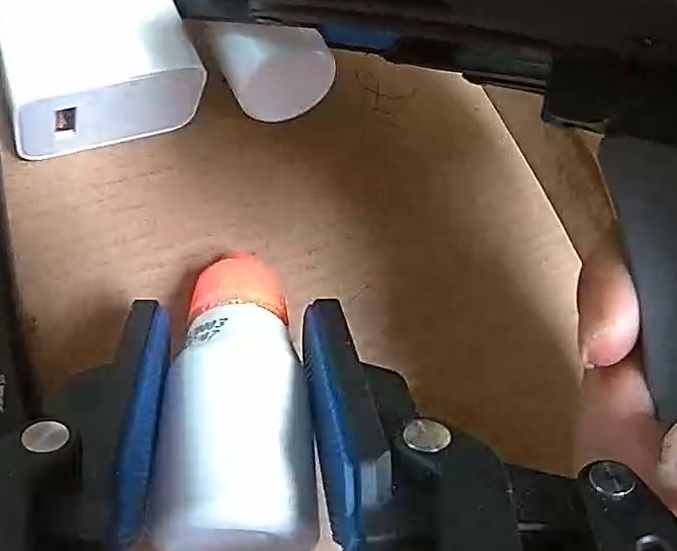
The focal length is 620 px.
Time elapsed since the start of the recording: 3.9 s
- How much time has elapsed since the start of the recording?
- 3.9 s
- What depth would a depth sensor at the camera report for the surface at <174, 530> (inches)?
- 3.4 inches
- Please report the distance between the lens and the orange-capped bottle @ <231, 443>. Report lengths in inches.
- 3.6 inches
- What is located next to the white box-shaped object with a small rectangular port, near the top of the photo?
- A pale, cylindrical object is next to the white box-shaped object.
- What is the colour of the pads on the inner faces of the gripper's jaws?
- Blue
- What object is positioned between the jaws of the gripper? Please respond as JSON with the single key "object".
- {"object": "silver bottle with an orange cap"}
